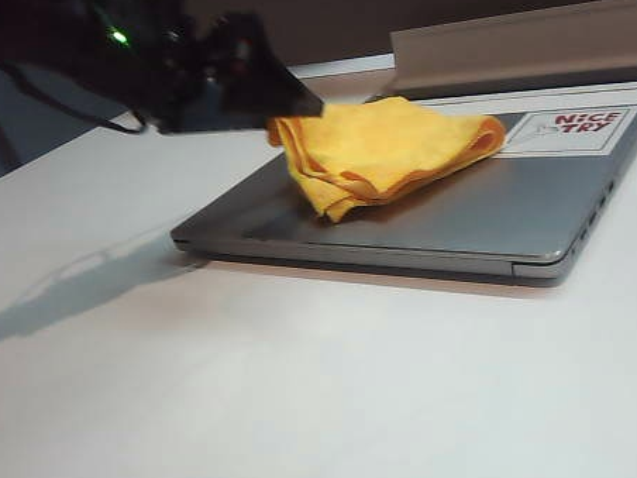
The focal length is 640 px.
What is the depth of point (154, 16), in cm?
38.9
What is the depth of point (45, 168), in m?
0.895
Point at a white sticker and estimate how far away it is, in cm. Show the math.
Pixel: (564, 131)
Endpoints: (508, 136), (626, 129)
Span in pixels = √((626 - 508)² + (136 - 129)²) = 118 px
Actual span ≈ 8.7 cm
Depth = focal length × actual span / span in pixels = 640 × 8.7 / 118 = 47.2 cm
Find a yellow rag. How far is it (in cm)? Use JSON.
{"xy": [362, 154], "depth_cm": 47.6}
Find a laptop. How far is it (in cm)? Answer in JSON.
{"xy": [513, 217], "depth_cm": 39.5}
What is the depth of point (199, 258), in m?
0.517
